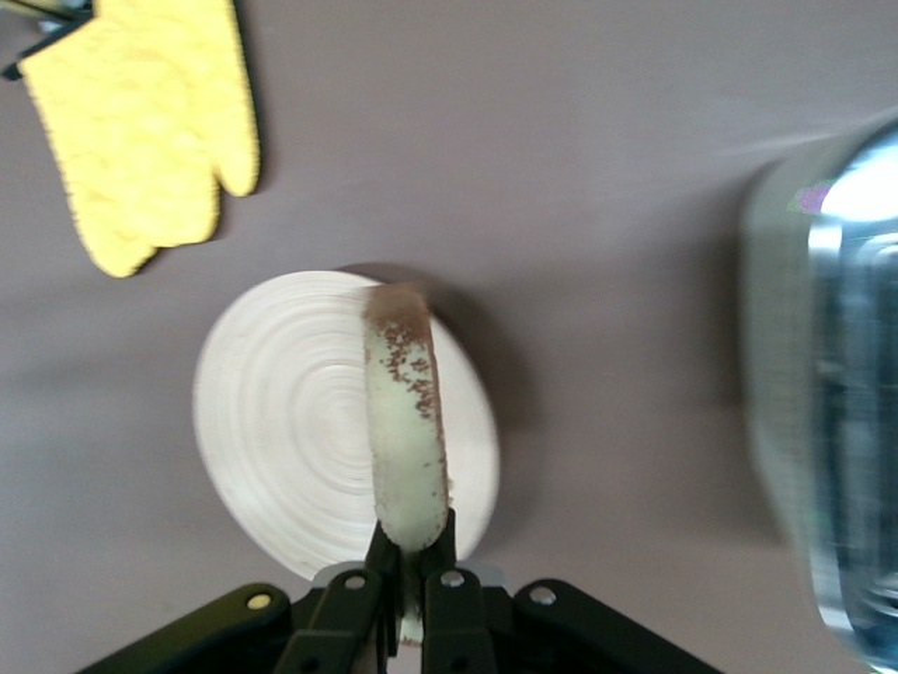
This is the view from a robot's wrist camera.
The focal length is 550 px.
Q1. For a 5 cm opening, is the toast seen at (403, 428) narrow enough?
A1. Yep.

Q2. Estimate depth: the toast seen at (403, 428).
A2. The depth of the toast seen at (403, 428) is 13.5 cm.

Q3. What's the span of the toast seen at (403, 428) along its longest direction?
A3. The actual length of the toast seen at (403, 428) is close to 7.5 cm.

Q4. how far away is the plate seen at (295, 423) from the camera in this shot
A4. The range from the camera to the plate seen at (295, 423) is 51.9 cm.

